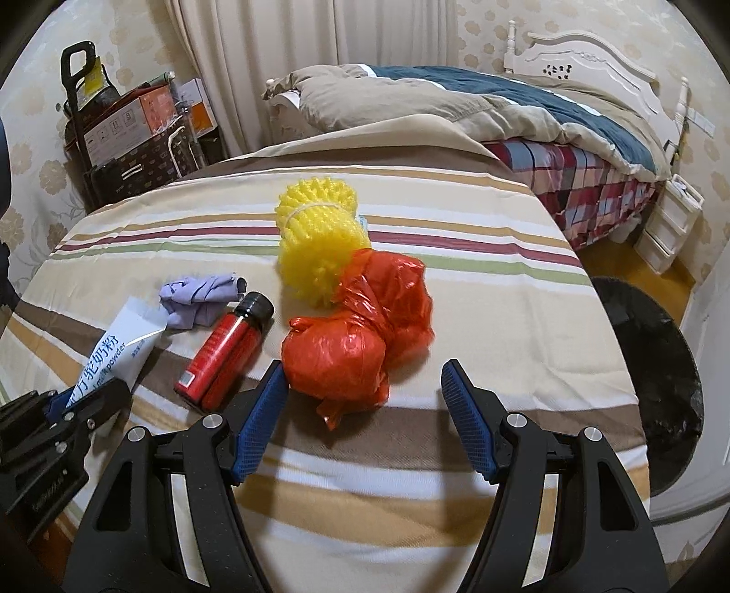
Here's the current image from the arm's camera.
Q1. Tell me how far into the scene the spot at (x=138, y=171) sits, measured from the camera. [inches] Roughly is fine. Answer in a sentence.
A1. The spot at (x=138, y=171) lies at roughly 28 in from the camera.

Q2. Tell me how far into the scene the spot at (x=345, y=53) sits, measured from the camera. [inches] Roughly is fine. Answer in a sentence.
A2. The spot at (x=345, y=53) lies at roughly 52 in from the camera.

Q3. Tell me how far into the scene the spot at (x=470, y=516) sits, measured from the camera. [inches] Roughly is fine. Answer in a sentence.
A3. The spot at (x=470, y=516) lies at roughly 3 in from the camera.

